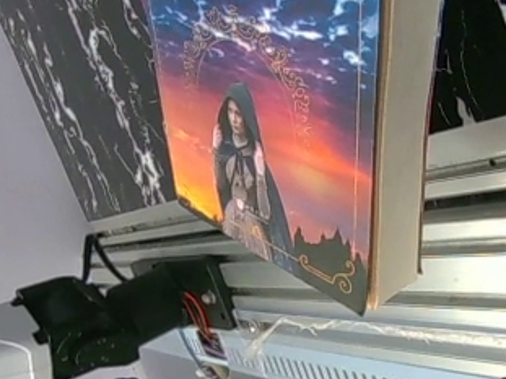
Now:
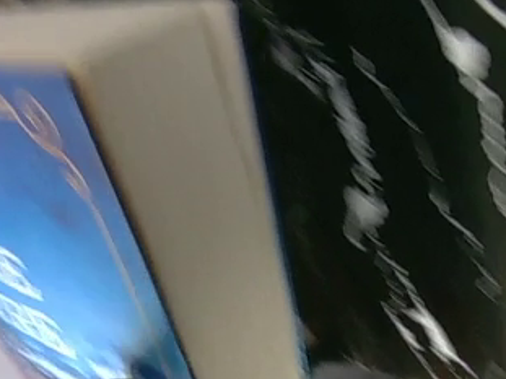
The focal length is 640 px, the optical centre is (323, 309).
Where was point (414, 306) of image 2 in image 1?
out of view
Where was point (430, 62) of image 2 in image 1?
out of view
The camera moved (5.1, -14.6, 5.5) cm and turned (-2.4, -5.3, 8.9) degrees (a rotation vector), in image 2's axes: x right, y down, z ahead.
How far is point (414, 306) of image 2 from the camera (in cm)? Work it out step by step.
Same point in image 1: out of view, so can't triangulate
Estimated depth ≈ 17.1 cm
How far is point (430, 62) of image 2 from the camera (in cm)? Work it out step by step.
Same point in image 1: out of view, so can't triangulate
Estimated depth ≈ 11.8 cm
